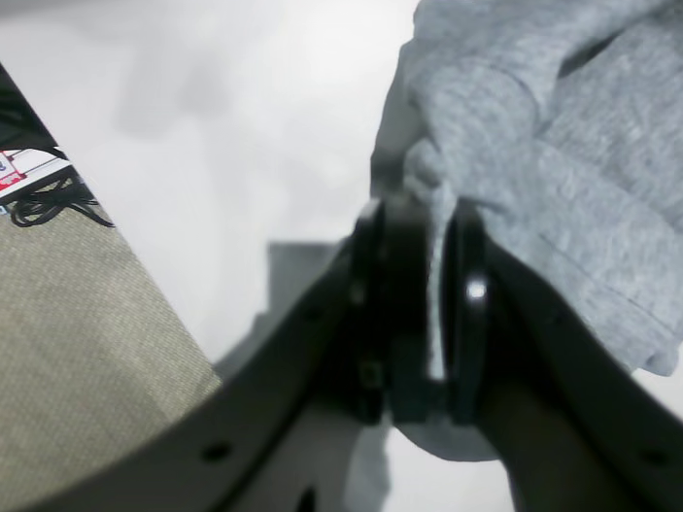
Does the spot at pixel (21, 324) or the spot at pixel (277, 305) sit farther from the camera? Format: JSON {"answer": "spot at pixel (21, 324)"}
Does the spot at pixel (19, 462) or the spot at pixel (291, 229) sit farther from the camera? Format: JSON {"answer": "spot at pixel (19, 462)"}
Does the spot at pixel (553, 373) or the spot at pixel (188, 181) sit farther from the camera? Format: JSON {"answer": "spot at pixel (188, 181)"}
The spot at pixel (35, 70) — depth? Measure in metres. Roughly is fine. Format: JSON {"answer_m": 0.24}
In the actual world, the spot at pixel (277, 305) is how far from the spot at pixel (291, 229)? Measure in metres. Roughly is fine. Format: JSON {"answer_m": 0.04}
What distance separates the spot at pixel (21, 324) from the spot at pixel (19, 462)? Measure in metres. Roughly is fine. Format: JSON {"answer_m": 0.29}
